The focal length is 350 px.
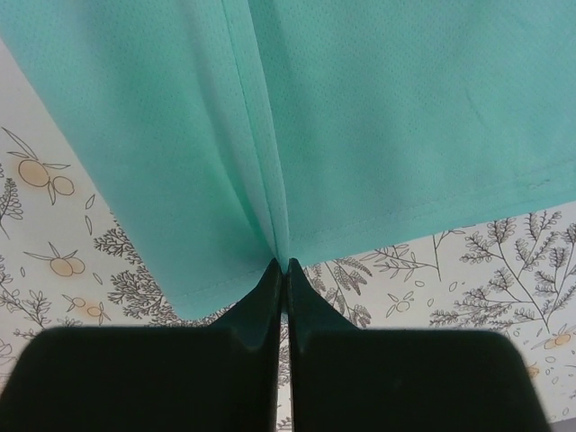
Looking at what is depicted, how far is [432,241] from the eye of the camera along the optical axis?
17.5 cm

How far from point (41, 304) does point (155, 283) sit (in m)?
0.058

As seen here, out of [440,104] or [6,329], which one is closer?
[440,104]

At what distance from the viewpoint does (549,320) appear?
8.66 inches

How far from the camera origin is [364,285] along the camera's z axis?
0.187m

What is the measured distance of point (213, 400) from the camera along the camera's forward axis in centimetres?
3.2

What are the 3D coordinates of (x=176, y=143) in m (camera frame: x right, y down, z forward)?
(-0.041, -0.028, 0.130)

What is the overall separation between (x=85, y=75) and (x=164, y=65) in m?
0.027

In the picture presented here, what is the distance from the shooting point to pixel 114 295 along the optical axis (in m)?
0.174

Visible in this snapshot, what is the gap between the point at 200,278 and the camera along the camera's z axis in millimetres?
164

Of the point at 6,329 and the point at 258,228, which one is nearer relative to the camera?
the point at 258,228

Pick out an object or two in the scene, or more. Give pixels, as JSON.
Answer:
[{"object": "hem", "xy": [284, 256]}]

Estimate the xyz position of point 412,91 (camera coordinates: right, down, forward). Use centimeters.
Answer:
(4.7, -4.9, 13.4)

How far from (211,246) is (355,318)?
0.313 feet

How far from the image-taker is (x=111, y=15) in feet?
0.360

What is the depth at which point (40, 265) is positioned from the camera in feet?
0.526

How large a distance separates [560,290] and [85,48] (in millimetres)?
262

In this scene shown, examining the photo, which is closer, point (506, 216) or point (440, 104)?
point (440, 104)
